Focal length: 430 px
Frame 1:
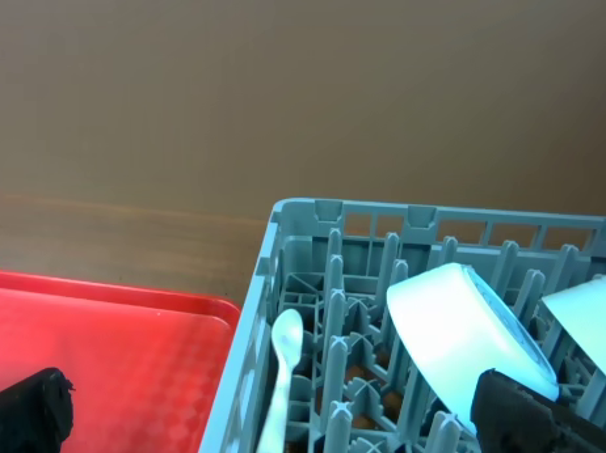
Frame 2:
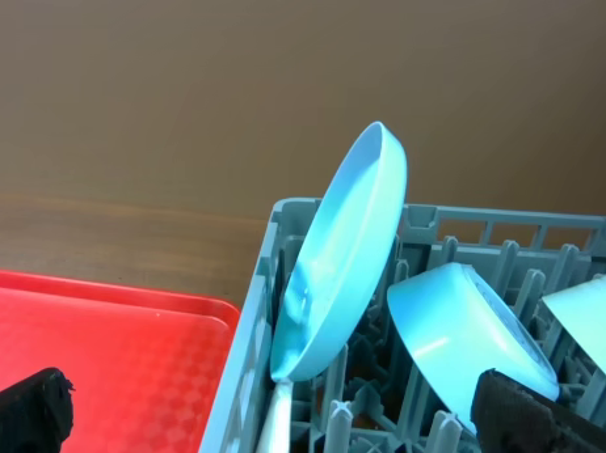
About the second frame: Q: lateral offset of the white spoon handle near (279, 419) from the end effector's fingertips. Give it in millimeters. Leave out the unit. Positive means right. +4
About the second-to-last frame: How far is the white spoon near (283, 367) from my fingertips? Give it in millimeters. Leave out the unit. 212
